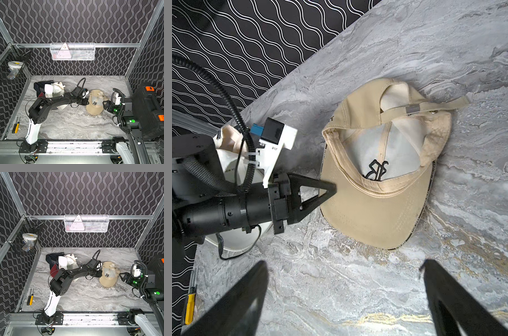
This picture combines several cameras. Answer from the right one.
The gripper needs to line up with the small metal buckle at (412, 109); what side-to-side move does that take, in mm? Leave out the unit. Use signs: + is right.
+99
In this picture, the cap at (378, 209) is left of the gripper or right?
right
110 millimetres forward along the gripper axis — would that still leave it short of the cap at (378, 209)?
Yes
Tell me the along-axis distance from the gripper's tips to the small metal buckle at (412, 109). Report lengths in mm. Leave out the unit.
237
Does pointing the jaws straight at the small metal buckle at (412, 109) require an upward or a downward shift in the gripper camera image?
up
